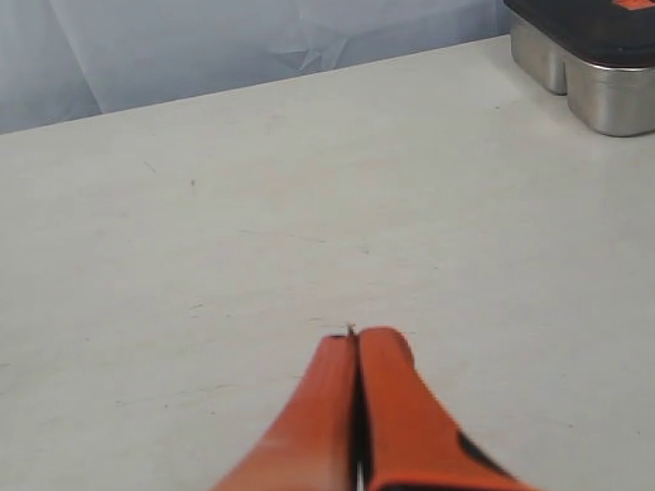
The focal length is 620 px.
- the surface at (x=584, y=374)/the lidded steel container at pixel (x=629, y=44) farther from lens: The lidded steel container at pixel (x=629, y=44).
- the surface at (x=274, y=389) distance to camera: 349 mm.
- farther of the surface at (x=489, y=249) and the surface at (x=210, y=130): The surface at (x=210, y=130).
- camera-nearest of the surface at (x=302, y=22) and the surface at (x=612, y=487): The surface at (x=612, y=487).
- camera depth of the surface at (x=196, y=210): 502 mm.
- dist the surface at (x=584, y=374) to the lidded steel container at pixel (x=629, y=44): 259 mm.
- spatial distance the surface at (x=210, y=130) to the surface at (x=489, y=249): 322 mm.
